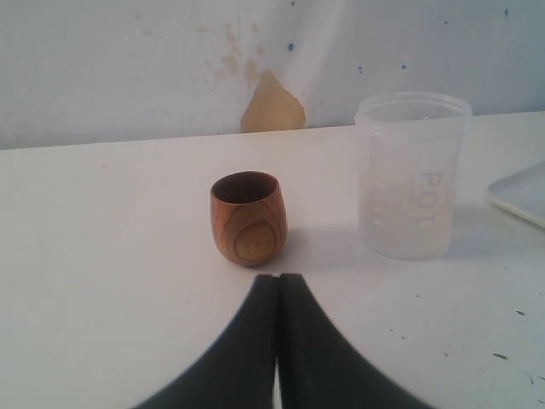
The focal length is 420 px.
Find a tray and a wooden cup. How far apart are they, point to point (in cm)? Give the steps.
Tray: at (521, 194), depth ~ 47.3 cm
Wooden cup: at (248, 217), depth ~ 37.2 cm
Offset across the image ~ 30.1 cm
Depth offset = 47.3 - 37.2 = 10.1 cm
Distance = sqrt(offset across the image**2 + depth offset**2) = sqrt(30.1**2 + 10.1**2) = 31.7 cm
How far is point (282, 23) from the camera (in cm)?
65.6
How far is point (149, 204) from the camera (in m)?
0.527
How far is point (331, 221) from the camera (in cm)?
47.0
